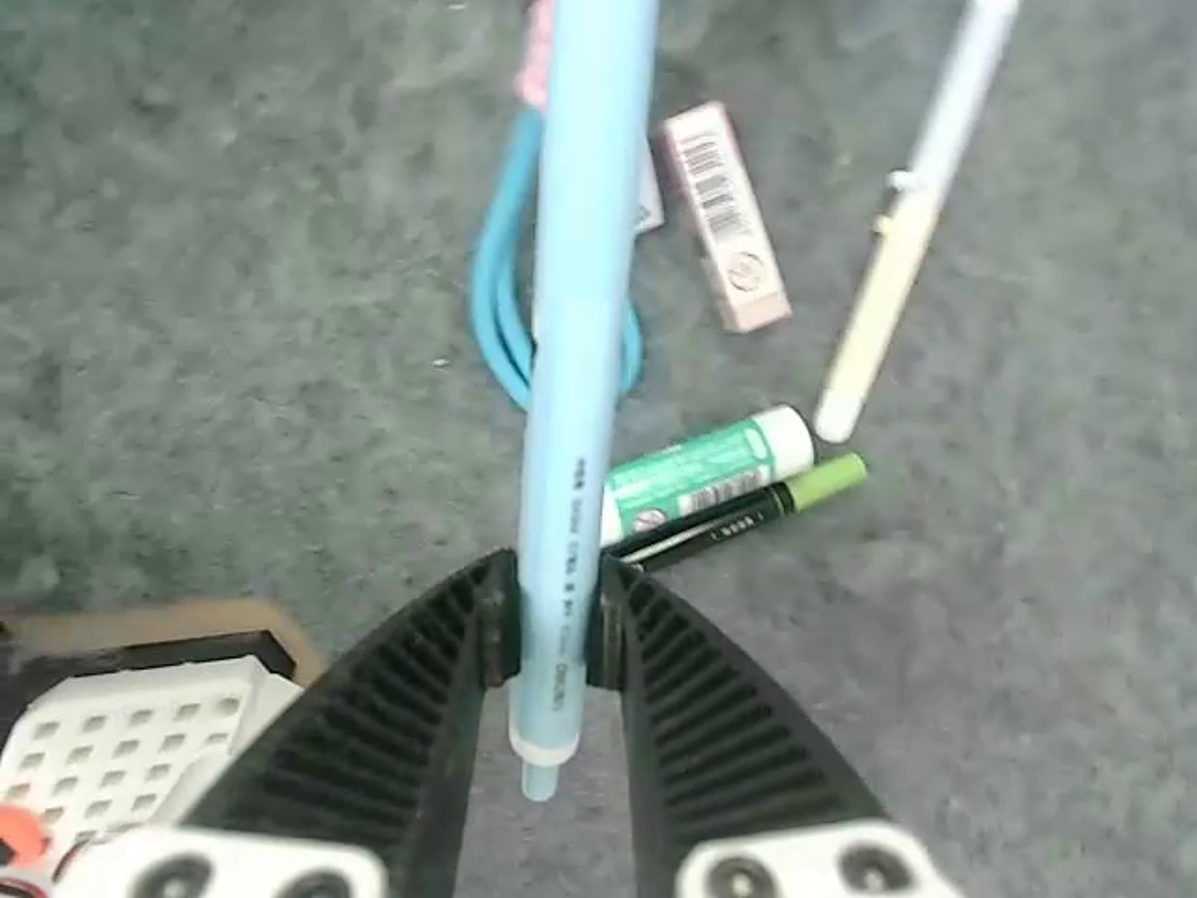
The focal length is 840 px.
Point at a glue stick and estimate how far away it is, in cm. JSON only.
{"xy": [767, 448], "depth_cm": 23.8}
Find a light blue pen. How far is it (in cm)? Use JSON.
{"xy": [605, 38], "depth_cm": 9.2}
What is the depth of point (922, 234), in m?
0.250
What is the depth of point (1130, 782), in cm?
31.3
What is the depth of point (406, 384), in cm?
22.9
